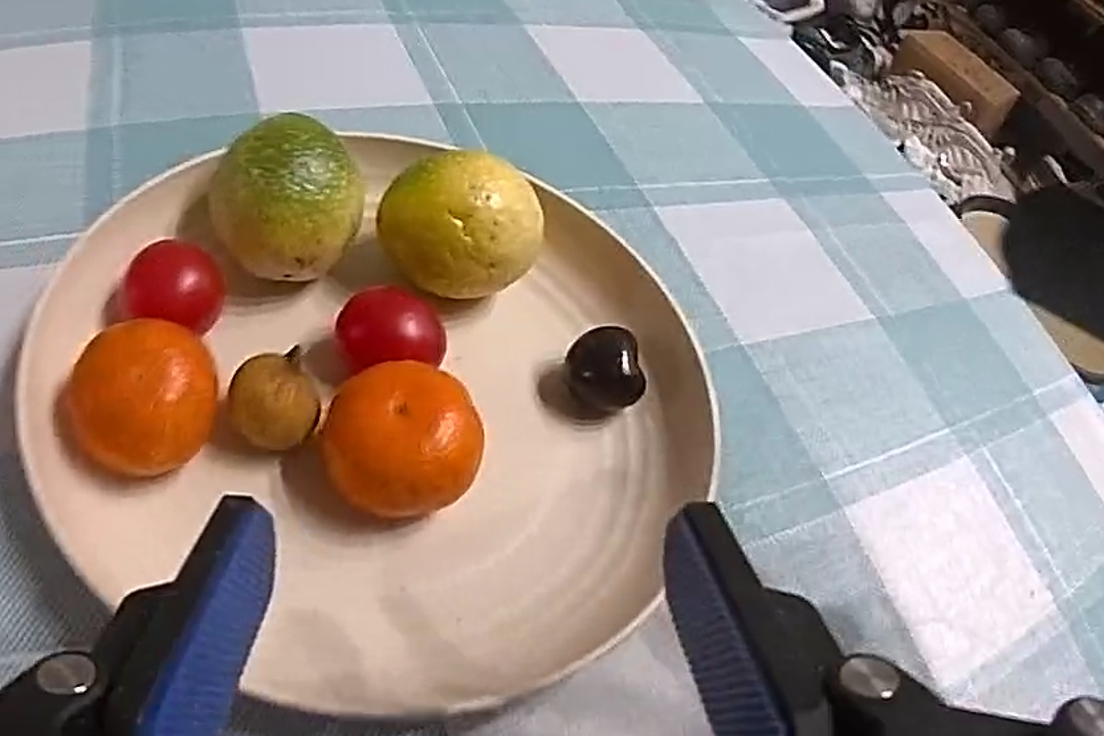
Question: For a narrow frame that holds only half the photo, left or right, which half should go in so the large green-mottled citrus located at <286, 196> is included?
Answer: left

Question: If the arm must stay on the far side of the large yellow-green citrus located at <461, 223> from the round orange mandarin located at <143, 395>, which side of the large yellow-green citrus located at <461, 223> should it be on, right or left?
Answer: right

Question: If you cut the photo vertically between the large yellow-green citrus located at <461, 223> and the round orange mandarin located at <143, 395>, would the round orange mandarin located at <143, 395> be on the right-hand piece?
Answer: no

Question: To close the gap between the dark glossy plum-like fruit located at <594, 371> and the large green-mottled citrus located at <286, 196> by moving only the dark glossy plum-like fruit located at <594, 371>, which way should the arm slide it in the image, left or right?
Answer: left

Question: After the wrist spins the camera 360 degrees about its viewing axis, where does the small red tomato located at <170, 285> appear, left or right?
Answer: left

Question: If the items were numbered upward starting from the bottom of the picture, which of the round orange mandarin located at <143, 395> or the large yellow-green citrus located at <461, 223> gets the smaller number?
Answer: the round orange mandarin

